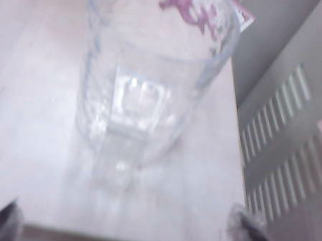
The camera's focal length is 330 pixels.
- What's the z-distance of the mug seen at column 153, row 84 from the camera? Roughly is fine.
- 6 inches
